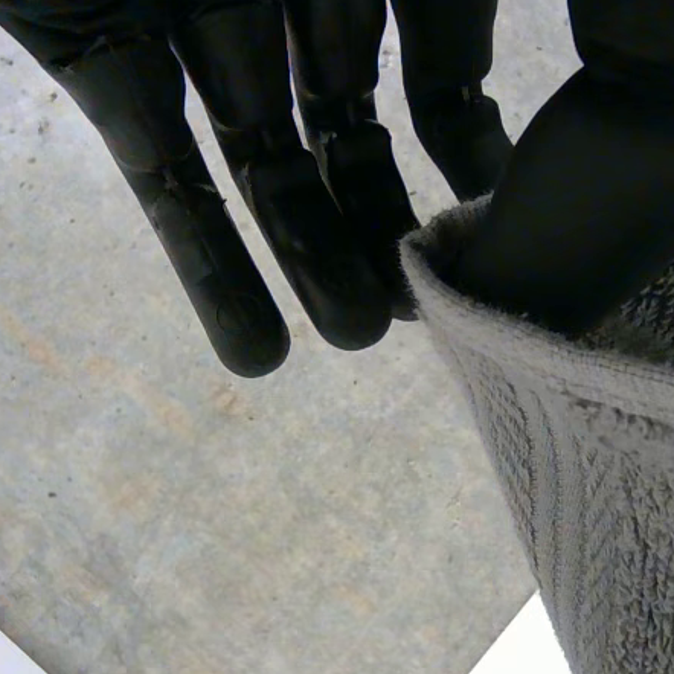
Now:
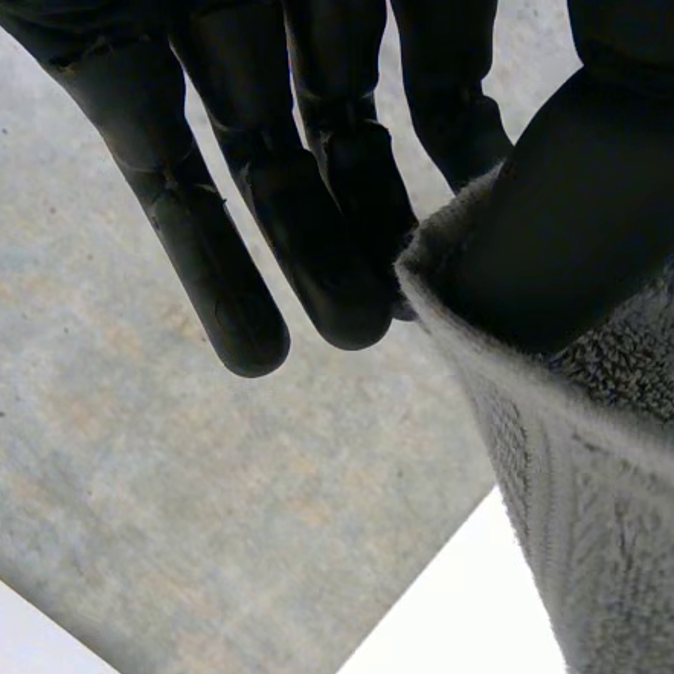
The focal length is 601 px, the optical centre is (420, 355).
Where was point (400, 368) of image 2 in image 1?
[447, 444]
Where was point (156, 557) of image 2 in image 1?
[198, 645]
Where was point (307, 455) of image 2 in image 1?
[354, 538]
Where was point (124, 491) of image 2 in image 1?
[168, 575]
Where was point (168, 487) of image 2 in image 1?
[213, 571]
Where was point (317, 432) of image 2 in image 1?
[365, 513]
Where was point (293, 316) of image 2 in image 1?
[341, 394]
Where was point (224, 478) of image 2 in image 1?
[270, 561]
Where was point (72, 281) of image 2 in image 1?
[127, 361]
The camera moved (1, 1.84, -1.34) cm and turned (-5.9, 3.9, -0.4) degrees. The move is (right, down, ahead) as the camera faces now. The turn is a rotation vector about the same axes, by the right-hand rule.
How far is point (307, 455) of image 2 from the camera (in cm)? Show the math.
In image 1: (354, 538)
Lens distortion: small
With the camera's turn undone = (354, 538) rotated by (5.9, -3.9, 0.4) degrees = (313, 473)
Parallax in y = 473 - 455 = 18 px
Pixels from centre = 473 - 355 = 118 px
Depth = (focal length * move down - pixels from centre * move ahead) / parallax = (601 * 1.84 - 118 * (-1.34)) / 18 = (1105.84 - (-158.12)) / 18 = 1263.96 / 18 = 70.2 cm
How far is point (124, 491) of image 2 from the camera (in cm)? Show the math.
In image 1: (168, 575)
Lens distortion: small
With the camera's turn undone = (168, 575) rotated by (5.9, -3.9, 0.4) degrees = (126, 511)
Parallax in y = 511 - 491 = 20 px
Pixels from centre = 511 - 355 = 156 px
Depth = (focal length * move down - pixels from centre * move ahead) / parallax = (601 * 1.84 - 156 * (-1.34)) / 20 = (1105.84 - (-209.04)) / 20 = 1314.88 / 20 = 65.7 cm
